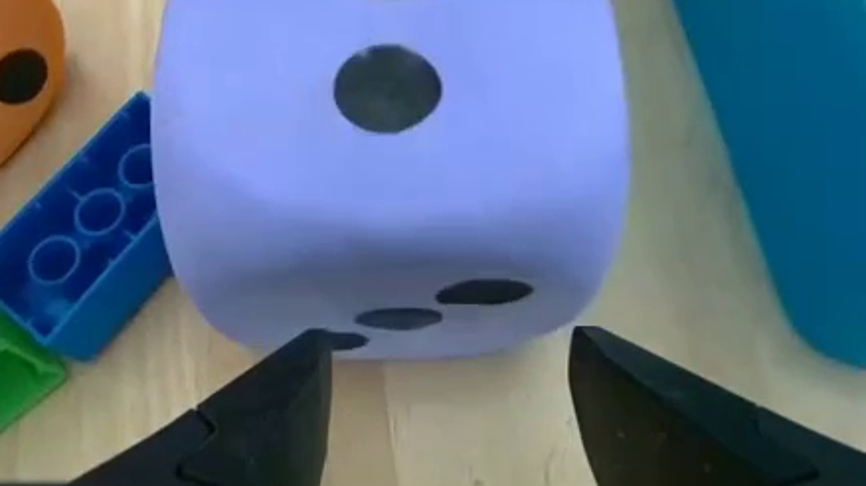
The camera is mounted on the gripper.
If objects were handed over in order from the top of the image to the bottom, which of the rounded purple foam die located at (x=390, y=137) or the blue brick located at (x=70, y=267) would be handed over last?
The blue brick
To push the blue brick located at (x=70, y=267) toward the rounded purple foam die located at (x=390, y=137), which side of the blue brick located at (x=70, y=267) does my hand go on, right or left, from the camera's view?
Left
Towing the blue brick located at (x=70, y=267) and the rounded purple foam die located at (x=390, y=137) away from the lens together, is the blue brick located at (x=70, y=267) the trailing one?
No
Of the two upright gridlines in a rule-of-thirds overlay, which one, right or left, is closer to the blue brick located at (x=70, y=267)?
Left
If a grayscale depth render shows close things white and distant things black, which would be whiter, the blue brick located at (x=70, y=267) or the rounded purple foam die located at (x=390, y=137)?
The rounded purple foam die
